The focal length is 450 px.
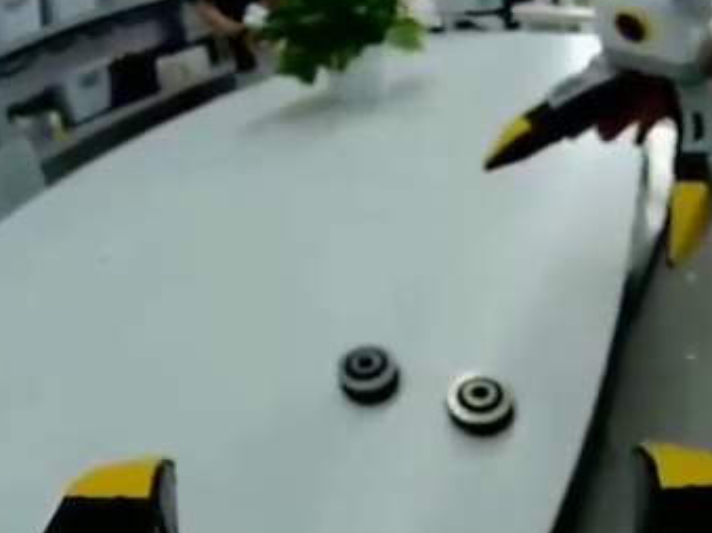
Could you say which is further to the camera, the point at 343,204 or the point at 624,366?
the point at 343,204

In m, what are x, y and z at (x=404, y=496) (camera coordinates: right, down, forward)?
(0.026, 0.137, 0.239)

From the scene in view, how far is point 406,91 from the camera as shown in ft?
3.226

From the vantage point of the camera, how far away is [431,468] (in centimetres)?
25.1

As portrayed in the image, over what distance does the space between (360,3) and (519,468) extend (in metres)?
0.855

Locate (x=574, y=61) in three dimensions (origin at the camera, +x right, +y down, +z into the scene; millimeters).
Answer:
(636, -608, 1106)

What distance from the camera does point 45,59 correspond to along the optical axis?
6.125 feet

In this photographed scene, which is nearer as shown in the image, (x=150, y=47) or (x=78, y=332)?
(x=78, y=332)

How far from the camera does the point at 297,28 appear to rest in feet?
2.670

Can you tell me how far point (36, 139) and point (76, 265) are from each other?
5.914 feet

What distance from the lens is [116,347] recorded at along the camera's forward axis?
0.394 meters

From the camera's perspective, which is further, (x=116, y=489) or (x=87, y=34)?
(x=87, y=34)

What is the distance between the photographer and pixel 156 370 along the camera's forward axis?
36.1 centimetres

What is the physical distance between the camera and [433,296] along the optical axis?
0.381m

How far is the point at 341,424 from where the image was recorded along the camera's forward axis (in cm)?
29.0

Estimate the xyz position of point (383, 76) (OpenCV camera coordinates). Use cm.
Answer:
(5.4, -41.5, 91.3)

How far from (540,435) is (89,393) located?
1.226 feet

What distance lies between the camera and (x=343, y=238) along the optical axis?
1.590ft

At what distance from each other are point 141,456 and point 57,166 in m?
2.466

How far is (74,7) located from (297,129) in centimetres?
170.1

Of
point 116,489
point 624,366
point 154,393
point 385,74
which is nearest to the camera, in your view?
point 116,489

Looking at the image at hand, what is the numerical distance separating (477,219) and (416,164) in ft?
0.579

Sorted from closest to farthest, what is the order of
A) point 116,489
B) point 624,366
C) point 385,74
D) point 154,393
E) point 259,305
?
point 116,489 < point 624,366 < point 154,393 < point 259,305 < point 385,74
